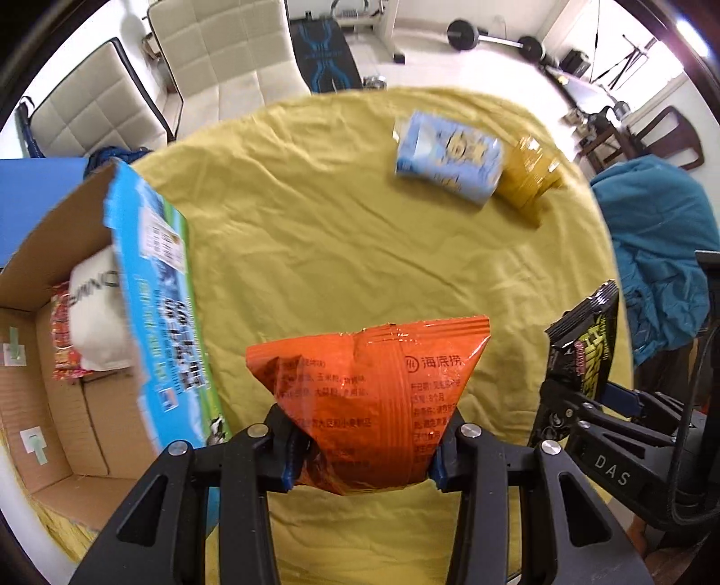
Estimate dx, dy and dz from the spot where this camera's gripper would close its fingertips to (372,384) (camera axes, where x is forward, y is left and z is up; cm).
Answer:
(-5.7, -0.3, 1.3)

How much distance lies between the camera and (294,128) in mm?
233

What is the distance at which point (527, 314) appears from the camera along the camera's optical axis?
0.23 metres

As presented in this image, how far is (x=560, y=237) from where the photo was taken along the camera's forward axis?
0.24m

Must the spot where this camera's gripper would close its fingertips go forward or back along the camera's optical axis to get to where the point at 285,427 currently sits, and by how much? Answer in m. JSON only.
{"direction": "back", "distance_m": 0.052}

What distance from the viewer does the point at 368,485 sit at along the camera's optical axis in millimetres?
74

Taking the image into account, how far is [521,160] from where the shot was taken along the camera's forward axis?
0.22 m

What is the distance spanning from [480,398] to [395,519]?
14.2 cm

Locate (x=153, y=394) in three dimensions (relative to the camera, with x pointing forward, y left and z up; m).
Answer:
(0.116, 0.117, -0.050)

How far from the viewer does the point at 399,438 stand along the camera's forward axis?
7.0 centimetres

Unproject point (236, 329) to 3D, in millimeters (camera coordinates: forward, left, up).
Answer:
(214, 105, -19)

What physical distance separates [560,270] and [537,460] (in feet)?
0.81

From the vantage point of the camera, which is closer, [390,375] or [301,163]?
[390,375]

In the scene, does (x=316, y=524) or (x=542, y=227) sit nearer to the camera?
(x=316, y=524)

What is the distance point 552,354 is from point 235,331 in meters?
0.23

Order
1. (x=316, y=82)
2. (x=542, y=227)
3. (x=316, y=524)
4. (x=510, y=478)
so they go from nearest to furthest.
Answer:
(x=510, y=478)
(x=316, y=524)
(x=542, y=227)
(x=316, y=82)

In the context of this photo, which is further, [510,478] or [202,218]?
[202,218]

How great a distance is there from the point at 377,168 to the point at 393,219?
56 millimetres

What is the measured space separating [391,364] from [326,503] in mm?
205

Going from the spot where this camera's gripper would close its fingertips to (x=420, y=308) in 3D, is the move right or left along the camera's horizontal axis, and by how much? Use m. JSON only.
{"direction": "right", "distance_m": 0.049}

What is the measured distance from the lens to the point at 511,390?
0.717ft

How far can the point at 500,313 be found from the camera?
0.23m

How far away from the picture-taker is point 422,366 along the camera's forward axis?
7.7cm

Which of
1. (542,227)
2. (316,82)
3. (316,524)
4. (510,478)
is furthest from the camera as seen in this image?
(316,82)

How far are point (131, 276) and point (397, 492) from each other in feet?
0.87

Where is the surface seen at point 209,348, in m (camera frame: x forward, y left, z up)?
(0.208, 0.131, -0.037)

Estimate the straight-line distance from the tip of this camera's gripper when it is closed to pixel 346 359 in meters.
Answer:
0.06
